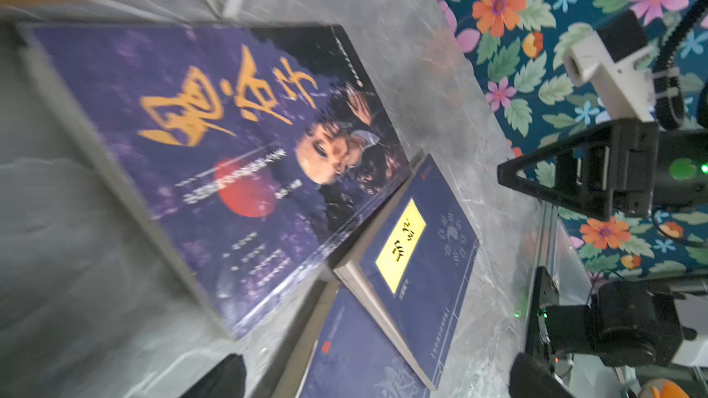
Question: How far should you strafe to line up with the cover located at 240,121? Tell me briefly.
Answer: It comes to 8.1 cm to the left.

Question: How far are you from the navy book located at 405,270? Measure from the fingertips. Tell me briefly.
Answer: 14.1 cm away.

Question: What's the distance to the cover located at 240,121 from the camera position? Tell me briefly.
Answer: I'd say 16.6 cm.

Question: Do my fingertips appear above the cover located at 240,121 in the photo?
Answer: No.

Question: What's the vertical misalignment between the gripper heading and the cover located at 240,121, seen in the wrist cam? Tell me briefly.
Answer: That's 5.9 cm up, gripper frame.

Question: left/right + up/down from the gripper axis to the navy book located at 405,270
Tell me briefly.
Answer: Move 2.4 cm to the right and 5.8 cm down.

